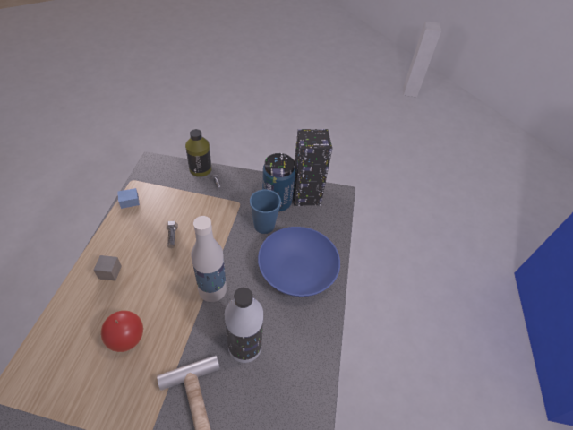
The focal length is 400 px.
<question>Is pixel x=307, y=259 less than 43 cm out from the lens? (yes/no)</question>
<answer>no</answer>
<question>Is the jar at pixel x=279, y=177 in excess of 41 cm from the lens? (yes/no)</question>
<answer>yes</answer>
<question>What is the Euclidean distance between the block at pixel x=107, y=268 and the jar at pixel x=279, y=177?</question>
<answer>42.2 cm</answer>
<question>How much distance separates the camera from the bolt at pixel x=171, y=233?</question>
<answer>91.2 cm</answer>
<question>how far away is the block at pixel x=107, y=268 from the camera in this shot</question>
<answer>81.9 cm</answer>
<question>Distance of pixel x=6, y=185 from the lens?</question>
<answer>186.6 cm</answer>
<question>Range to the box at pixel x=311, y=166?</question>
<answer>91.4 cm</answer>
